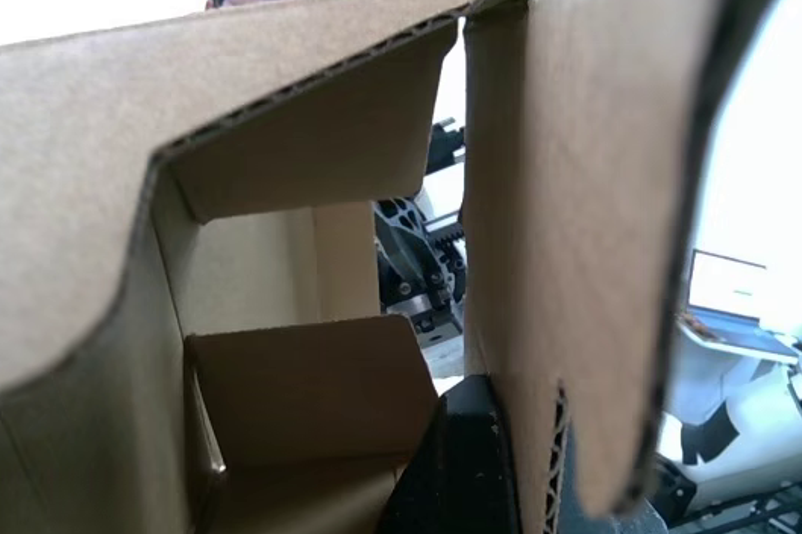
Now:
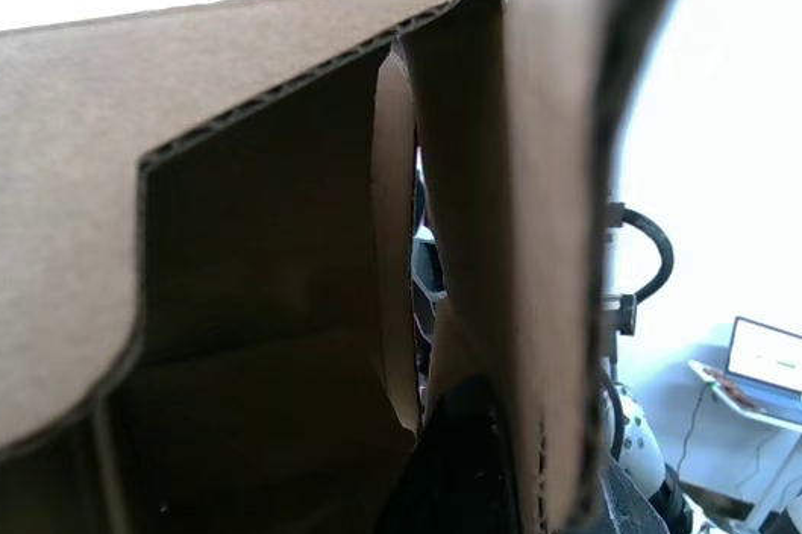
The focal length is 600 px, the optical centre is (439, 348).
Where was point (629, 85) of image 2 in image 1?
on the gripper
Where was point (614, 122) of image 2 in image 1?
on the gripper
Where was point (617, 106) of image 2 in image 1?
on the gripper
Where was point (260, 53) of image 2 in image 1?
on the gripper
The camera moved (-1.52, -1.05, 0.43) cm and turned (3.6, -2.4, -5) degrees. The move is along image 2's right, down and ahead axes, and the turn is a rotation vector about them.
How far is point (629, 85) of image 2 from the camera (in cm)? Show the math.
Same point in image 1: it moves with the camera, so can't triangulate
Estimated depth ≈ 4.8 cm
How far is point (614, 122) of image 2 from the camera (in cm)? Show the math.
Same point in image 1: it moves with the camera, so can't triangulate
Estimated depth ≈ 4.9 cm
